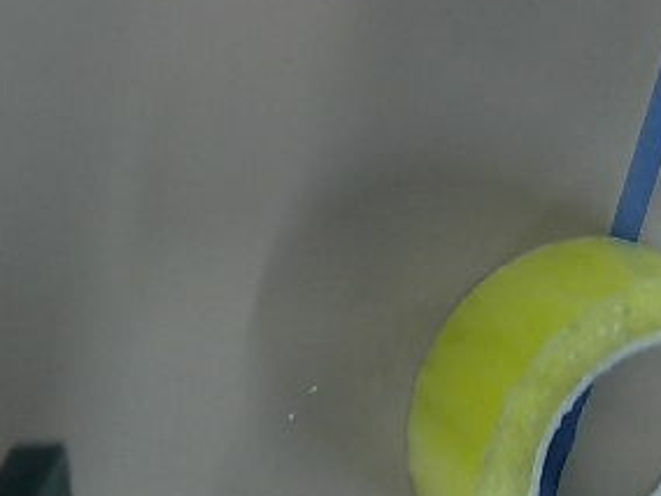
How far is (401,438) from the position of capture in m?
0.317

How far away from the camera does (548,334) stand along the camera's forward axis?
10.82 inches

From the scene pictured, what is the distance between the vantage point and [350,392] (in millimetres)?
309

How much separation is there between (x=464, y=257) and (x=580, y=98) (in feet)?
0.185

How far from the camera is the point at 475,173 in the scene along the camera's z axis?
30.7 centimetres

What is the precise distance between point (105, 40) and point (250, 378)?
9.8cm

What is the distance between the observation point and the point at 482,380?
0.282 m

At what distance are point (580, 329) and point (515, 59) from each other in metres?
0.080

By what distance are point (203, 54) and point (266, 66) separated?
0.66 inches

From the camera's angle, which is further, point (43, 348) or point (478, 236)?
point (478, 236)

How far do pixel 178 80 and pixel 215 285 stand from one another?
0.181 feet

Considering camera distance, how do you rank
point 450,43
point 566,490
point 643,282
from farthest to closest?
point 566,490
point 450,43
point 643,282

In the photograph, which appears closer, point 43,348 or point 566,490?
point 43,348

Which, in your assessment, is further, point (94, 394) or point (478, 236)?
point (478, 236)

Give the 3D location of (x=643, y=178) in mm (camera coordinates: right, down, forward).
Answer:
(92, -21, 322)

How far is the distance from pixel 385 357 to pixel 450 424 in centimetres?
3.2

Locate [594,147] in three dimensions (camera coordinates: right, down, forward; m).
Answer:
(0.077, -0.029, 0.316)

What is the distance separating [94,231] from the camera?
280 millimetres

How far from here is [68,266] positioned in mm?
280

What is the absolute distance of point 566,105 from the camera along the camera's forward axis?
0.311m

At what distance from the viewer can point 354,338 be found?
0.307 m

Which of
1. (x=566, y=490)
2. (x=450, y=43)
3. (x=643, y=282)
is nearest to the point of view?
(x=643, y=282)

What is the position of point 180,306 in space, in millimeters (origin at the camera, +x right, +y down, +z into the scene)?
(-40, 15, 290)
